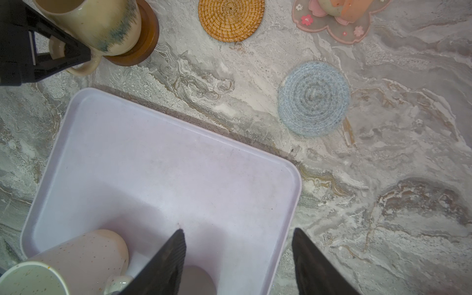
[request] A gripper sweeps horizontally across the image from the right edge to the left edge. Which does it pass first, the beige mug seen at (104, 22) or the wooden disc seen at (230, 19)?
[reply] the wooden disc
[request] If a tape measure were stretched from the beige mug to the blue disc seen at (313, 92), which way would it unroll in the image, right or left?
[reply] right
